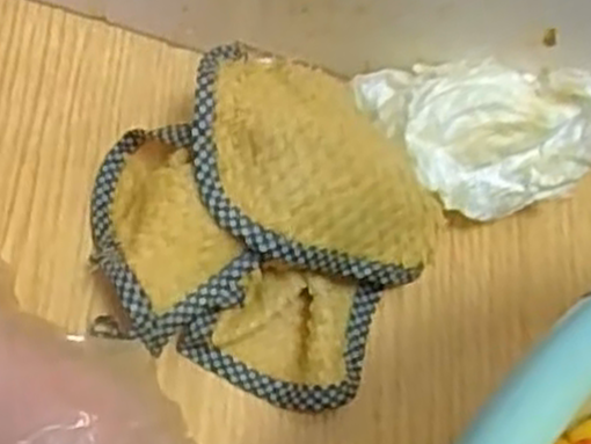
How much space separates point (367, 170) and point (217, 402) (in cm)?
8.5

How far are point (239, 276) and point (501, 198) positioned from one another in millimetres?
94

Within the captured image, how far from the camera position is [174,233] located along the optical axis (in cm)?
26.9

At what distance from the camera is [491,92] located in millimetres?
308

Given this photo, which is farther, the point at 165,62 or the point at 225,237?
the point at 165,62

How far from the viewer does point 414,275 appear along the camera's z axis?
0.30 m

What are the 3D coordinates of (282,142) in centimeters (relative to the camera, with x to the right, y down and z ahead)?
(-0.4, -2.3, 27.1)

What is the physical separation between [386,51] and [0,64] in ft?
0.45

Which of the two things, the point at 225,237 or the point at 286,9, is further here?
the point at 286,9

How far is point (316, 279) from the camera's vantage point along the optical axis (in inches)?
11.59

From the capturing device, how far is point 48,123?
0.31 m

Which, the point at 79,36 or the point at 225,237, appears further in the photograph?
the point at 79,36

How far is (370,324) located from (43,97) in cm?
13.8

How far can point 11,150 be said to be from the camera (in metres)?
0.31

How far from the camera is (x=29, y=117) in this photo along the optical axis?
31.3 cm

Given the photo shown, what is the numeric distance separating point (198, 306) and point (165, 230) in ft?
0.08

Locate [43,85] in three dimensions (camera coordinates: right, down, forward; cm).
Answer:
(-9.0, -4.9, 31.9)

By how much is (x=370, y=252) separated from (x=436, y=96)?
0.06m

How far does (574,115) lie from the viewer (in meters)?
0.31

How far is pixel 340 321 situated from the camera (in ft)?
0.96

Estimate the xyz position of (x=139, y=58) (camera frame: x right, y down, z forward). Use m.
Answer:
(-0.057, -0.059, 0.330)
